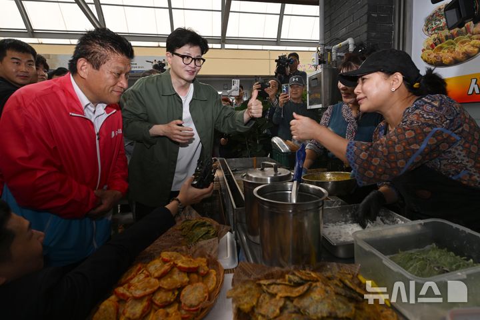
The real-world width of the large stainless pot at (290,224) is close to 244 millimeters.
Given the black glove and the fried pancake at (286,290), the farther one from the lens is the black glove.
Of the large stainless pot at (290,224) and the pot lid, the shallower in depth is the large stainless pot.
